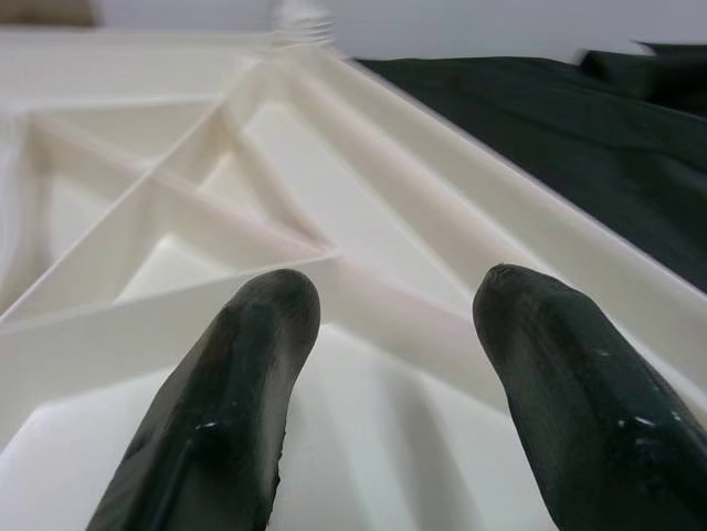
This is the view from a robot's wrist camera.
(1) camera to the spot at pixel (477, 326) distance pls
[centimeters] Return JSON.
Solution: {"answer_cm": 10.2}
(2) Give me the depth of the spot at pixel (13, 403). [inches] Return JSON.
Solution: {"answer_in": 5.1}
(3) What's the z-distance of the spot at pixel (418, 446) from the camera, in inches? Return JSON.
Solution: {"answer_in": 5.4}
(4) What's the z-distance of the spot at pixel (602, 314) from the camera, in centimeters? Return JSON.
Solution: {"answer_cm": 7.2}
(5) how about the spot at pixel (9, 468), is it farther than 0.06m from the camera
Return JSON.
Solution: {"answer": true}
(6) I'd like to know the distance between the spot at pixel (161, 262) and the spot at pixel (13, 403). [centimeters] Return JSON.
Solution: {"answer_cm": 7.4}
